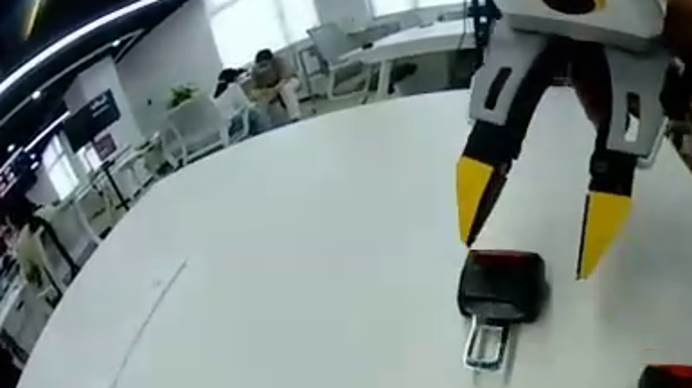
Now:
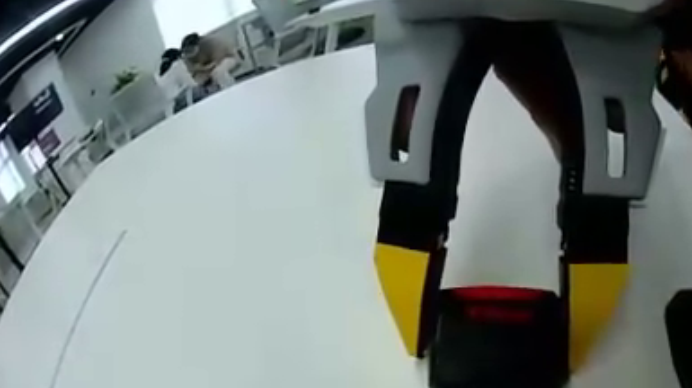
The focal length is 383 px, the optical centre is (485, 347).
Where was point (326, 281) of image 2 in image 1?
[367, 333]
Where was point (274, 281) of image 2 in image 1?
[324, 327]
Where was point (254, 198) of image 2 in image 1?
[309, 247]
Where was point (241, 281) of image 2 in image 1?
[296, 322]
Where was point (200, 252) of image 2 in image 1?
[259, 290]
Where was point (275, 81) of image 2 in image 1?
[333, 123]
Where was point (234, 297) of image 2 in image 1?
[289, 336]
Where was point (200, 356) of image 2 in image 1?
[257, 382]
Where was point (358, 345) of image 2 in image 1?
out of view
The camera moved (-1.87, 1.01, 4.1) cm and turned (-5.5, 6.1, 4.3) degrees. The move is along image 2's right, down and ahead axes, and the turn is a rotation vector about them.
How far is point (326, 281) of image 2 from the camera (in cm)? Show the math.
Same point in image 1: (367, 333)
Lens distortion: too large to triangulate
Depth by eye ~ 18.9 cm
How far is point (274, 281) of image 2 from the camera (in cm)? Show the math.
Same point in image 1: (324, 327)
Lens distortion: too large to triangulate
Depth by eye ~ 19.1 cm
